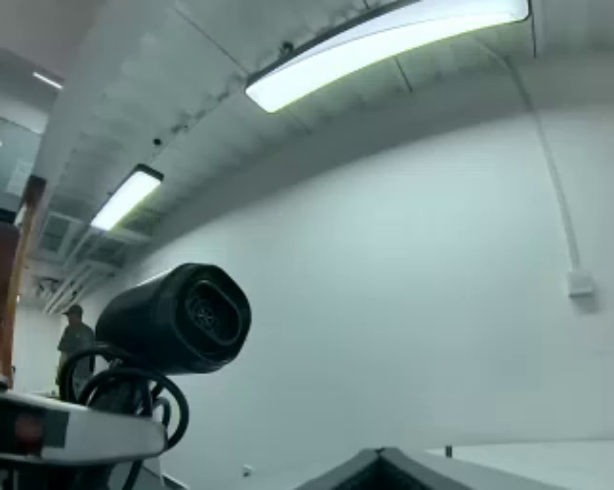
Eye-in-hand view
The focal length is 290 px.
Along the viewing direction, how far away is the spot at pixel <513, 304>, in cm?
87.9 cm
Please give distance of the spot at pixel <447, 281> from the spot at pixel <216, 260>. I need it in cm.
170.8 cm
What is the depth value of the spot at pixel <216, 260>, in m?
2.234 m
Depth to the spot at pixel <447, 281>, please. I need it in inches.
42.6 in
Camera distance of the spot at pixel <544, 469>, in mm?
441 mm
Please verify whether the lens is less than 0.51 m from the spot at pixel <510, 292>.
nope
